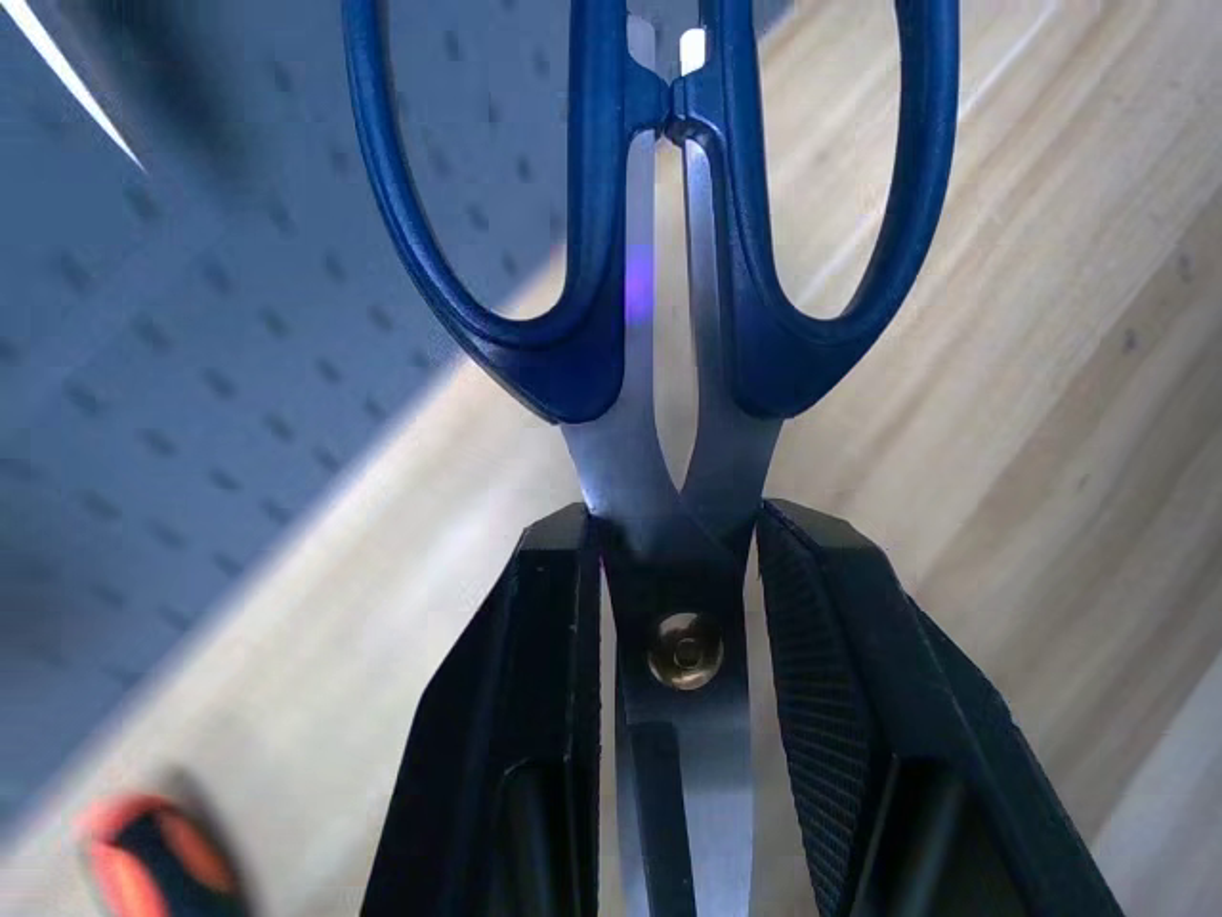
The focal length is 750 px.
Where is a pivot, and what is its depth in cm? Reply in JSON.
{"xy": [682, 650], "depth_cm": 9.7}
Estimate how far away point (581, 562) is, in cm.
8.2
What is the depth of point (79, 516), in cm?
22.1
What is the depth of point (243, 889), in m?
0.218
